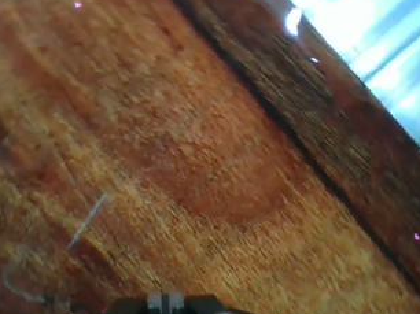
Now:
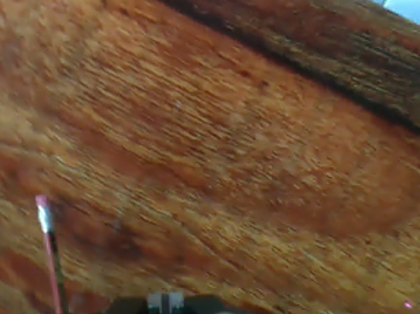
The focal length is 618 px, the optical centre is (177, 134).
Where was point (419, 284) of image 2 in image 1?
[246, 283]
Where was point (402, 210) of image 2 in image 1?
[258, 210]
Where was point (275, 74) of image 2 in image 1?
[193, 43]
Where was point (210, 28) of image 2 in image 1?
out of view
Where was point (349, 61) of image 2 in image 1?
[262, 57]
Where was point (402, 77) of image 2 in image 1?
[303, 91]
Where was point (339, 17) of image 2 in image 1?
[269, 15]
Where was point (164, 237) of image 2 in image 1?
[32, 150]
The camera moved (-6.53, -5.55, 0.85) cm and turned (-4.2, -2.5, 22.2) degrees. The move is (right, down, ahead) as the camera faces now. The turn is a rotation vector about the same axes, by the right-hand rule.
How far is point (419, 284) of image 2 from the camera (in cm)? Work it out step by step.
Match in image 1: (246, 283)
Lens distortion: small
With the camera's turn undone = (246, 283) rotated by (4.2, 2.5, -22.2) degrees = (314, 196)
Parallax in x = 314 − 419 = -105 px
Pixels from centre = 314 − 177 = 137 px
Depth = (focal length × move right − pixels from centre × move ahead) / parallax = (618 × (-6.53) − 137 × 0.85) / (-105) = (-4035.54 − 116.45) / (-105) = -4151.99 / (-105) = 39.5 cm
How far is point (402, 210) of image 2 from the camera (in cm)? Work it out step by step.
Match in image 1: (258, 210)
Lens distortion: small
With the camera's turn undone = (258, 210) rotated by (4.2, 2.5, -22.2) degrees = (299, 124)
Parallax in x = 299 − 402 = -103 px
Pixels from centre = 299 − 177 = 122 px
Depth = (focal length × move right − pixels from centre × move ahead) / parallax = (618 × (-6.53) − 122 × 0.85) / (-103) = (-4035.54 − 103.7) / (-103) = -4139.24 / (-103) = 40.2 cm
